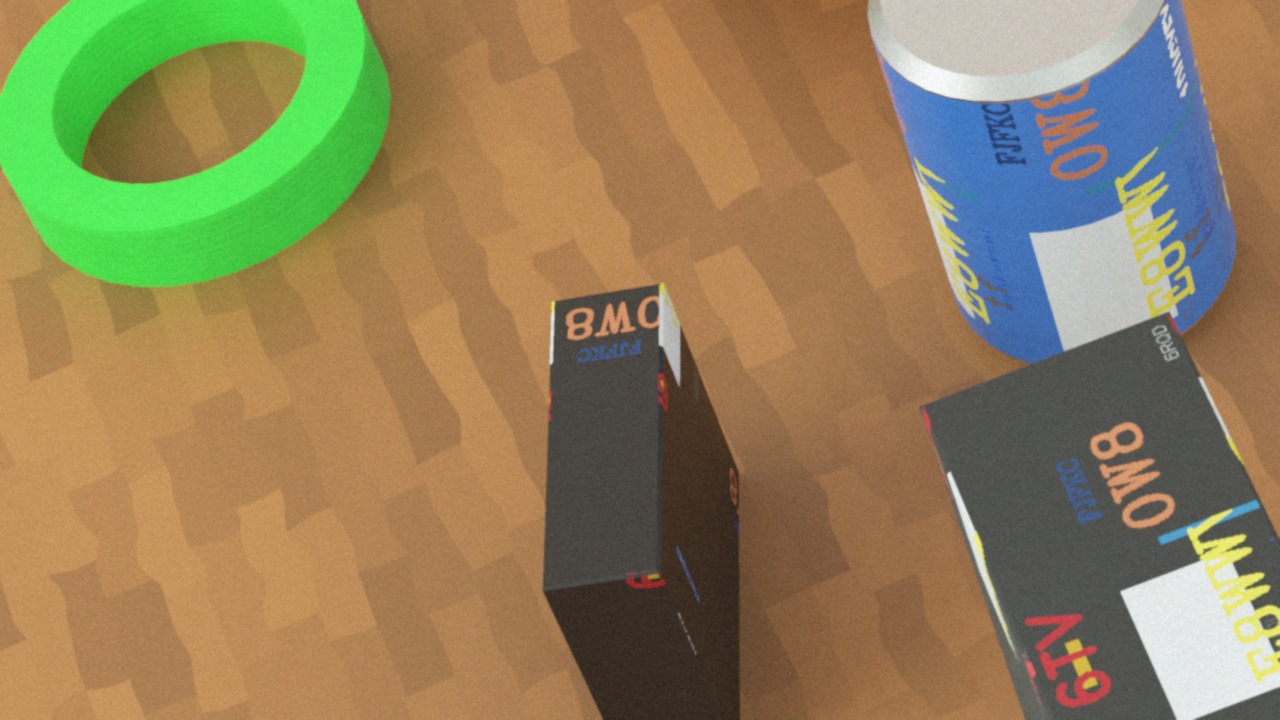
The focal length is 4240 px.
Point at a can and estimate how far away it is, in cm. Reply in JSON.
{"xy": [1060, 163], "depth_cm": 101.3}
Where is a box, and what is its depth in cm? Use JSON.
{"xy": [640, 513], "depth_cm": 98.3}
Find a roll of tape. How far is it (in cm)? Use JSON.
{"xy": [213, 201], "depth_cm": 116.3}
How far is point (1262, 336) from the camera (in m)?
1.069
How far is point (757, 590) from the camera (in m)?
1.059
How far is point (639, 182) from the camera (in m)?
1.159
